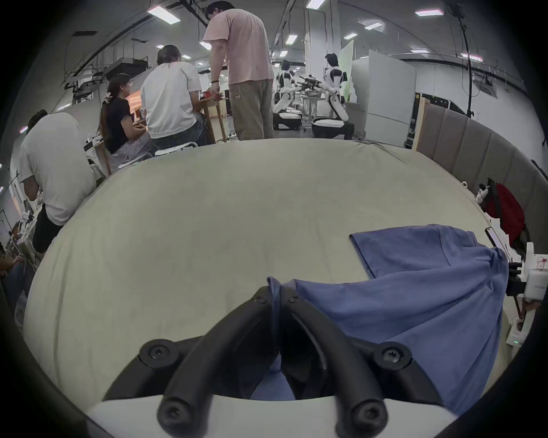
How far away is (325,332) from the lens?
2.41 inches

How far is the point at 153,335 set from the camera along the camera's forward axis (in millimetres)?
128

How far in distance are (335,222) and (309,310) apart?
216mm

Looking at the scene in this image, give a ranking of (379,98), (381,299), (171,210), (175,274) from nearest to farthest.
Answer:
(381,299), (175,274), (171,210), (379,98)

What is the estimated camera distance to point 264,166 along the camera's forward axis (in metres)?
0.462

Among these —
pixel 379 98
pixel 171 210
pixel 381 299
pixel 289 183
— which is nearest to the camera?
pixel 381 299

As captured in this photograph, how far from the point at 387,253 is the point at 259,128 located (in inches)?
48.87

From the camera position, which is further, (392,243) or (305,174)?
(305,174)

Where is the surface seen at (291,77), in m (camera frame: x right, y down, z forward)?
(0.326, -2.779, 2.354)

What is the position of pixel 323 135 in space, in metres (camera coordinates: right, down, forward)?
(0.804, -1.377, 2.346)

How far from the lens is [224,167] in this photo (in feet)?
1.533

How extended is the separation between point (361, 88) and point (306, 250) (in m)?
3.360

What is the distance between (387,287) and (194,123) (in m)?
1.295

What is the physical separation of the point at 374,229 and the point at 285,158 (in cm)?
35.8

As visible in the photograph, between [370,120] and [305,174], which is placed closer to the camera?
[305,174]

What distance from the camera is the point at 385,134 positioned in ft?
7.358

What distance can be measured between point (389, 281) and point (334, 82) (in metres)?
2.775

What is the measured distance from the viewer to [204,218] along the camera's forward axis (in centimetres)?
29.2

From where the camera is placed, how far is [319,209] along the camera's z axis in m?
0.301

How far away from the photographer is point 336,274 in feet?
0.644

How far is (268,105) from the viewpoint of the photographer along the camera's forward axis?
3.698ft

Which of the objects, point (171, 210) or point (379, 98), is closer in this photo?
point (171, 210)

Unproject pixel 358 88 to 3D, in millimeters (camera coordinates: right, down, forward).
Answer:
(1571, -2439, 2102)
